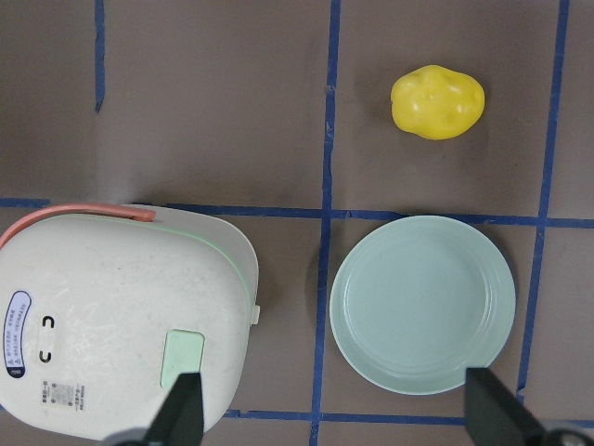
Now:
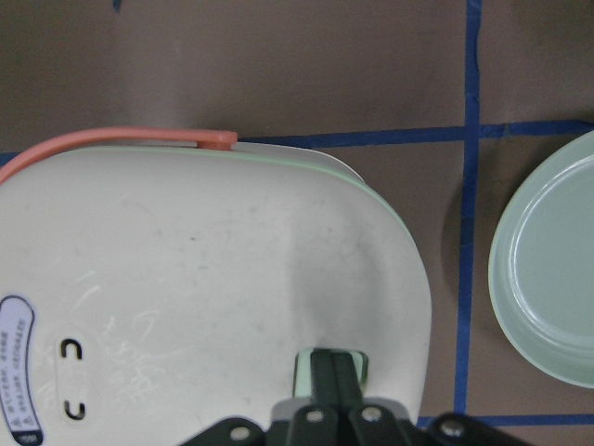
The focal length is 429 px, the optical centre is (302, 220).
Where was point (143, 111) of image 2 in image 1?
[108, 179]
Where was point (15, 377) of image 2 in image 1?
[14, 336]
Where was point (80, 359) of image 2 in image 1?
[52, 327]
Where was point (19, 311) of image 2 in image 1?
[23, 299]
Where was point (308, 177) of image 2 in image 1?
[183, 242]
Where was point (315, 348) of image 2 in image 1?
[176, 329]
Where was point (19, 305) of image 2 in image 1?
[23, 296]
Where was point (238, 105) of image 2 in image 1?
[173, 182]
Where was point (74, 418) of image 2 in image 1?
[44, 361]
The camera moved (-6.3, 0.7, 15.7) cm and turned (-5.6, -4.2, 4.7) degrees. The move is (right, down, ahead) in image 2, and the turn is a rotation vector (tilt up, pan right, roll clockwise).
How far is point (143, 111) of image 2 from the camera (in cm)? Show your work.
In image 1: (108, 179)
Lens distortion: small
Corrected for the turn = (108, 179) rotated by (5.6, 4.2, -4.7) degrees = (138, 153)
Disparity in y = 153 - 111 = 42 px
Pixels from centre = 153 - 220 = -67 px
Depth = (focal length * move down - pixels from centre * move ahead) / disparity = (429 * 0.7 - (-67) * 15.7) / 42 = (300.3 - (-1051.9)) / 42 = 1352.2 / 42 = 32.2 cm
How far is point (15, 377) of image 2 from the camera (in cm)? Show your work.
In image 1: (14, 336)
Lens distortion: small
Corrected for the turn = (14, 336) rotated by (5.6, 4.2, -4.7) degrees = (71, 308)
Disparity in y = 308 - 377 = -69 px
Pixels from centre = 308 - 220 = 88 px
Depth = (focal length * move down - pixels from centre * move ahead) / disparity = (429 * 0.7 - 88 * 15.7) / (-69) = (300.3 - 1381.6) / (-69) = -1081.3 / (-69) = 15.7 cm
